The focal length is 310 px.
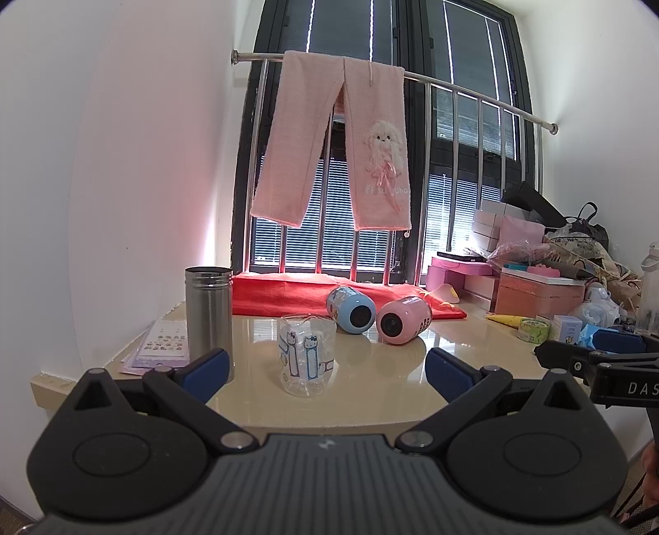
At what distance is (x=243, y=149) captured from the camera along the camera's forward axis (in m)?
1.062

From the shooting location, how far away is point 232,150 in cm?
106.8

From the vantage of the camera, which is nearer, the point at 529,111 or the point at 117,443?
the point at 117,443

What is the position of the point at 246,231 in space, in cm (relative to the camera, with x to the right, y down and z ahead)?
(-29.6, -15.7, 105.3)

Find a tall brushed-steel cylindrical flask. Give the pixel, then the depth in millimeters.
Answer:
(209, 315), 348 millimeters

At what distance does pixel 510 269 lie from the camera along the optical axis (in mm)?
781

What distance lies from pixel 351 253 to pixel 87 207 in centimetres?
92.0

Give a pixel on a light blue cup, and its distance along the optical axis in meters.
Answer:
(350, 310), 0.592 meters

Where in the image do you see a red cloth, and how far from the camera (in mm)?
[288, 290], 826 mm

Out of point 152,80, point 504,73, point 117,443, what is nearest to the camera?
point 117,443

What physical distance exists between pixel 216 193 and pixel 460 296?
3.171ft

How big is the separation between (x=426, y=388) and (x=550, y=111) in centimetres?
166.4

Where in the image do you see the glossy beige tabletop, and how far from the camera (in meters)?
[371,391], 0.385 meters

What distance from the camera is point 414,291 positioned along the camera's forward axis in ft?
3.450

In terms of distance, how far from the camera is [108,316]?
0.368 metres

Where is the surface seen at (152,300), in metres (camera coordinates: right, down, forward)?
(-0.361, 0.048, 0.548)

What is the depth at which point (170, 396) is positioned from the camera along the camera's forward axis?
0.247 feet

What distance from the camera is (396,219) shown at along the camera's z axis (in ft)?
3.342

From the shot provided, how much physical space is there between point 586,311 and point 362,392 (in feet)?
2.187

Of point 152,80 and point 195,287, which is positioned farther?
point 152,80

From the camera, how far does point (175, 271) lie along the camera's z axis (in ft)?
2.239
